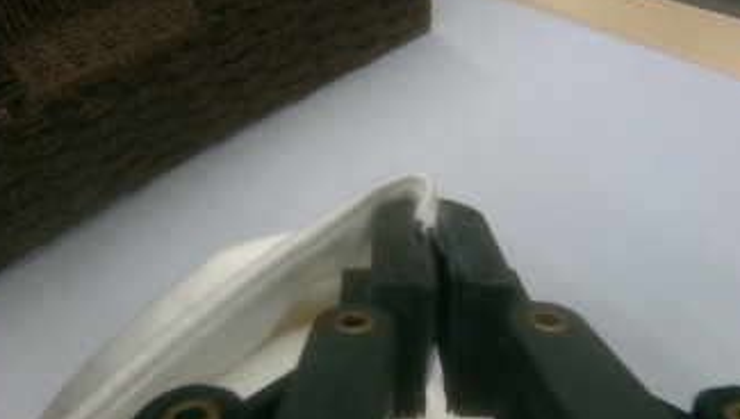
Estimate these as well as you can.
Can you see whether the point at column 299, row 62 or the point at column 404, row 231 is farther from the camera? point at column 299, row 62
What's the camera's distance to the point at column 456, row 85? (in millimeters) 289
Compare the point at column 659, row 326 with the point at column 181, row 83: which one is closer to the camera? point at column 659, row 326
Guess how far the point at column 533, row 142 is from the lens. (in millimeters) 250
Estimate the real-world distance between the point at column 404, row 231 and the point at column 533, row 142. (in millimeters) 178
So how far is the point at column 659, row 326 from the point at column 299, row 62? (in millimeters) 220
